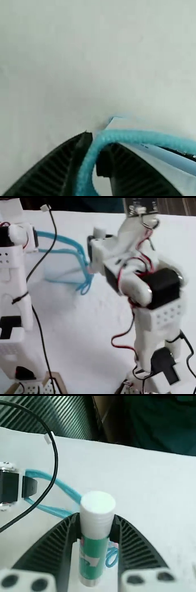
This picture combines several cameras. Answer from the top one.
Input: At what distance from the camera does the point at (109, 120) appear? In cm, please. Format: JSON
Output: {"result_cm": 27.0}
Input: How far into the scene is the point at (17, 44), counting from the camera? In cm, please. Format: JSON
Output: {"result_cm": 26.3}
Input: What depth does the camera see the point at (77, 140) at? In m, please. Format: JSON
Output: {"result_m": 0.131}
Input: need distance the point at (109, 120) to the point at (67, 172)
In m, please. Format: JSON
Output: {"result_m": 0.168}
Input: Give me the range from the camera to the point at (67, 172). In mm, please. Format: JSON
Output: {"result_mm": 104}
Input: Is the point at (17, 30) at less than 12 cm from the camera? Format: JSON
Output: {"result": false}
